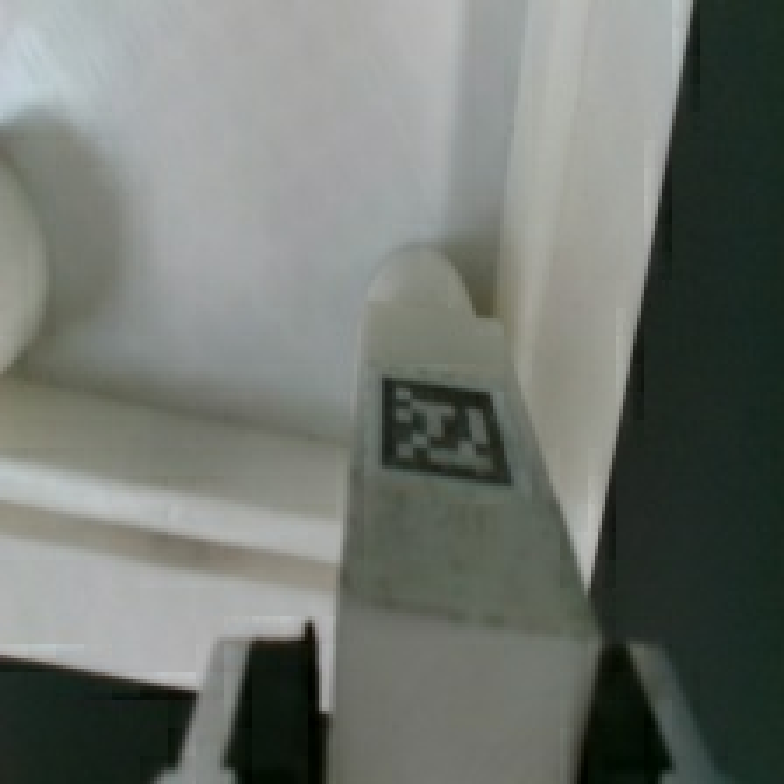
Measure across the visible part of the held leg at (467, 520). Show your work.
Real span ~ 2.8 cm
Opposite edges: (349, 514), (566, 526)
Span in pixels = sqrt((566 - 349)**2 + (526 - 514)**2) = 217 px
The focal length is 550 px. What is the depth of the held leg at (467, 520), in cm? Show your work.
Distance = focal length * real span / span in pixels = 550 * 2.8 / 217 = 7.1 cm
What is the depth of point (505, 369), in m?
0.098
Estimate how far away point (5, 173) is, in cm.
13.2
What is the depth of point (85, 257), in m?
0.140
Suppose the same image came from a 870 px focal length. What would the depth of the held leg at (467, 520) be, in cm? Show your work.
Distance = focal length * real span / span in pixels = 870 * 2.8 / 217 = 11.2 cm
